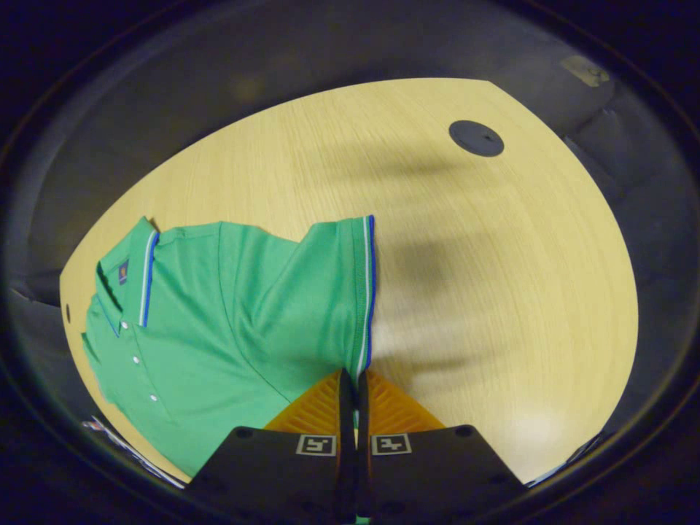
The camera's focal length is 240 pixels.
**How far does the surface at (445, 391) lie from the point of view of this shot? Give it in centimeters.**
~12.4 cm.

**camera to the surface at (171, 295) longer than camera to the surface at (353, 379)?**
Yes.

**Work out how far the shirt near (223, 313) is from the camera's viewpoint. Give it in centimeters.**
~15.4 cm.

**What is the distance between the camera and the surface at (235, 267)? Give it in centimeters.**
~16.3 cm.

